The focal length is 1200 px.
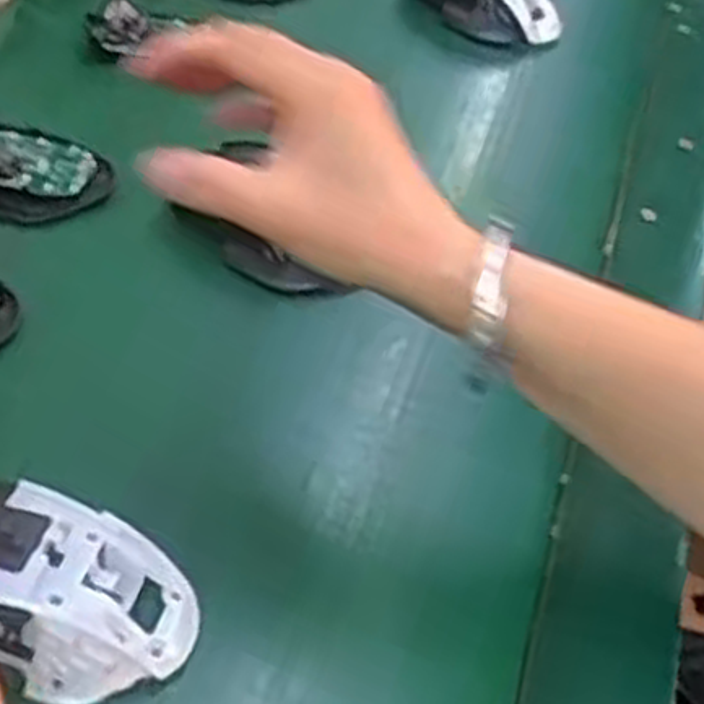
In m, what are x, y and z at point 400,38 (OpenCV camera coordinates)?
(0.034, -0.211, 0.797)

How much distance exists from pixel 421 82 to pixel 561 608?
0.410 m

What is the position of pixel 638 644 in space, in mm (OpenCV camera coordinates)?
(104, 106, 472)

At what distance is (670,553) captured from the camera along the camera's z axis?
505 millimetres

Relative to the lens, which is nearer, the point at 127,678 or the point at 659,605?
the point at 127,678

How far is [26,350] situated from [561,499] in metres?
0.239

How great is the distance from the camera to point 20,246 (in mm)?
574

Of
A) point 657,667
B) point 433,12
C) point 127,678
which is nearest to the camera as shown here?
point 127,678

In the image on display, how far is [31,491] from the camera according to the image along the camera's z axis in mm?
431

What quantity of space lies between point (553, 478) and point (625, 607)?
59 millimetres

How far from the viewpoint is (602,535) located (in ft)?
1.670

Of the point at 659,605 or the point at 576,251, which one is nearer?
the point at 659,605

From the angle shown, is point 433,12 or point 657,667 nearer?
point 657,667

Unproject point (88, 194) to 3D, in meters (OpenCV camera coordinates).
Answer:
(-0.135, -0.080, 0.600)

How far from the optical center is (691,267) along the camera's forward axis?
66.3 cm

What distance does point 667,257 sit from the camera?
66.3cm

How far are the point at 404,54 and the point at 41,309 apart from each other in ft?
1.174

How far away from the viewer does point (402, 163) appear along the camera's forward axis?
0.417 meters

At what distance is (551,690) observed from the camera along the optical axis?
45.5 centimetres

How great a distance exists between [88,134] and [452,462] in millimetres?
279

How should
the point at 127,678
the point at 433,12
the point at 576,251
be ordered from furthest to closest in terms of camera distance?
the point at 433,12
the point at 576,251
the point at 127,678

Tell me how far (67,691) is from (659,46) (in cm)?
59.7

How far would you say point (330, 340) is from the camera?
564mm
